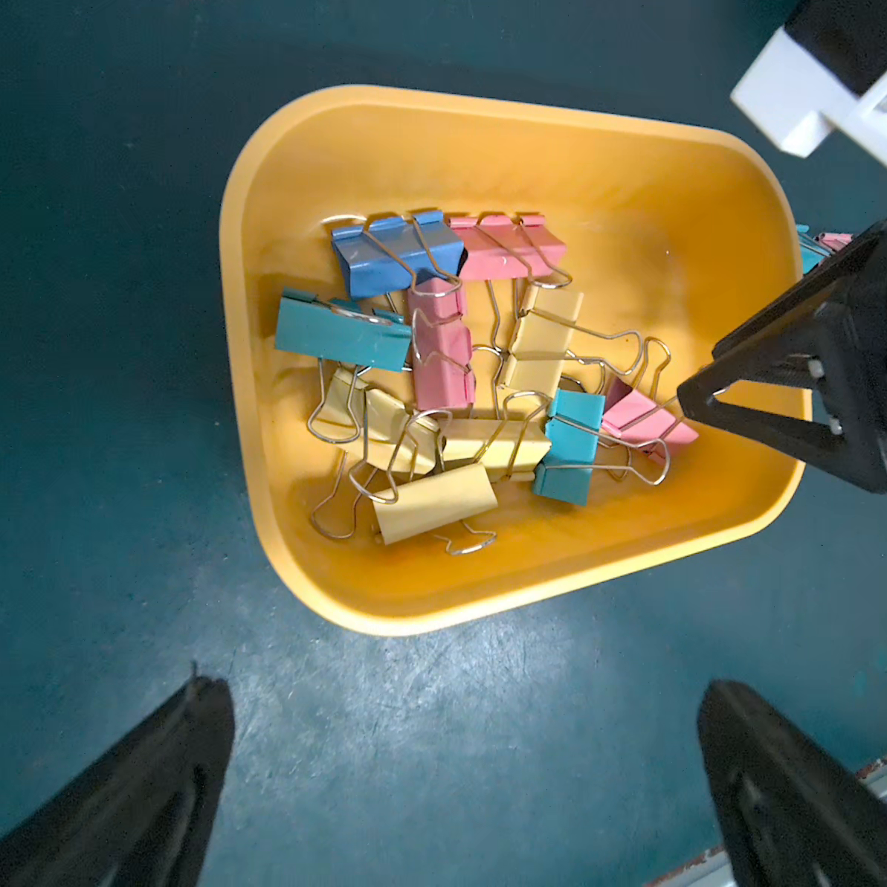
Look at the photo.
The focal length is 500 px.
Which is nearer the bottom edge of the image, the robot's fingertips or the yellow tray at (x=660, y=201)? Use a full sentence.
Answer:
The robot's fingertips are nearer the bottom of the image than the yellow tray at (x=660, y=201).
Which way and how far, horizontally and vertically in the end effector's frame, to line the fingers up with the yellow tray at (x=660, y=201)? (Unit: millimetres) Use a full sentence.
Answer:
In gripper coordinates, pointing the fingers straight at the yellow tray at (x=660, y=201) calls for a shift of 96 millimetres to the right and 70 millimetres up.
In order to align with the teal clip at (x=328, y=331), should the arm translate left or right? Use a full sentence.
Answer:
Relative to my fingers, the teal clip at (x=328, y=331) is on my left.
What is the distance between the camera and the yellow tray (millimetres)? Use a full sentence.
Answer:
Along the camera's viewing axis, the yellow tray is 248 millimetres out.
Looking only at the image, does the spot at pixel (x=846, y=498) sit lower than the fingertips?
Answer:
No.
